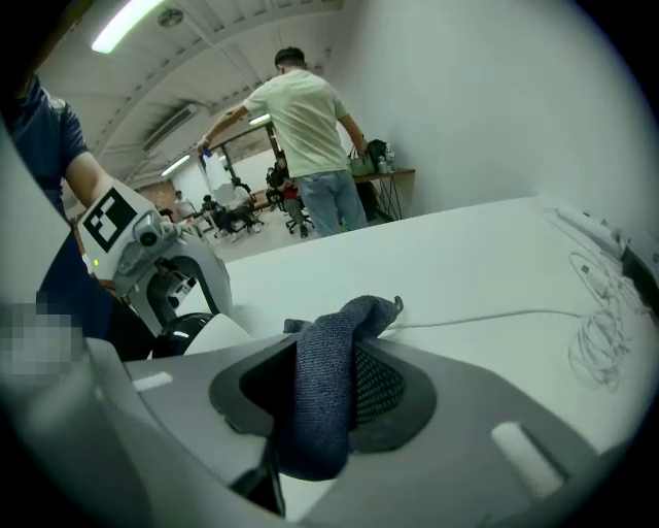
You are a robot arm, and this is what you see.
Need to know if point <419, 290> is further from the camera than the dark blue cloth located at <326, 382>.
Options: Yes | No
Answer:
Yes
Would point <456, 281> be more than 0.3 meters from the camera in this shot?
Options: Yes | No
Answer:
No
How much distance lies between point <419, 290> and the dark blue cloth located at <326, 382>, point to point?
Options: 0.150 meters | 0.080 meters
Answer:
0.150 meters
